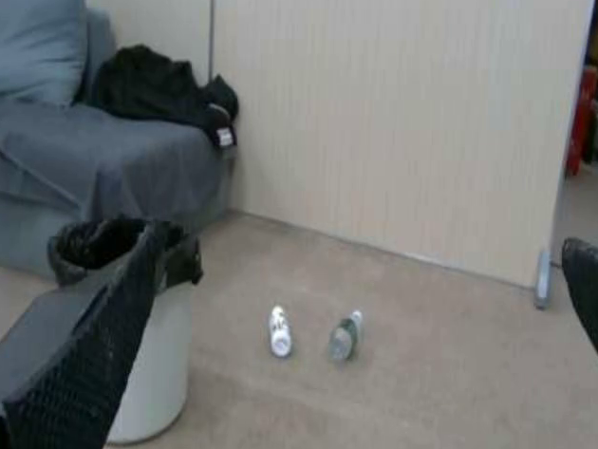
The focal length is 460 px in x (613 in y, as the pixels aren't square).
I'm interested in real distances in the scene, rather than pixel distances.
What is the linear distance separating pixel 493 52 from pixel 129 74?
4.341ft

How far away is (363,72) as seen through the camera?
1.704 m

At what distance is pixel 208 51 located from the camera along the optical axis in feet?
6.289

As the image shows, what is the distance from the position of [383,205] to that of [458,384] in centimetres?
76.2

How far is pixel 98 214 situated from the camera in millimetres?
1238

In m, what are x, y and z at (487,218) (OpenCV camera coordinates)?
(0.662, -0.014, 1.594)

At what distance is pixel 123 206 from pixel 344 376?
668 millimetres

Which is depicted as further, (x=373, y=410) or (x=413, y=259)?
(x=413, y=259)

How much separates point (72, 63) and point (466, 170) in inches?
58.46

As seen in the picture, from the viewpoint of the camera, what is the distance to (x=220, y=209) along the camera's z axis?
1.925 meters

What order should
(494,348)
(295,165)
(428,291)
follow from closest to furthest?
1. (494,348)
2. (428,291)
3. (295,165)

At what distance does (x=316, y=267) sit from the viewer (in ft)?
5.201

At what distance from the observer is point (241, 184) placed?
1963mm

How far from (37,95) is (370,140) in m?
1.218

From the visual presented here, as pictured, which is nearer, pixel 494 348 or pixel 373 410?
pixel 373 410

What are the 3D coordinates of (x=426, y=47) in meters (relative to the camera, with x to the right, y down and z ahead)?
(0.442, -0.455, 1.605)

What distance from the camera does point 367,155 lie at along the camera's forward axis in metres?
1.742

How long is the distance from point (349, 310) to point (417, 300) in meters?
0.240

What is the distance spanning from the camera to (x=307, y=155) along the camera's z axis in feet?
6.028

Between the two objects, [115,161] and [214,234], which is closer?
[115,161]

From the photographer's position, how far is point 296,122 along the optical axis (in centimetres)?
183.2

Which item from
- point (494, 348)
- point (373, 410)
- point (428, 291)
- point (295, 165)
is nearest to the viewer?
point (373, 410)

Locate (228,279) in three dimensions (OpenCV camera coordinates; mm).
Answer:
(-215, 130, 1449)
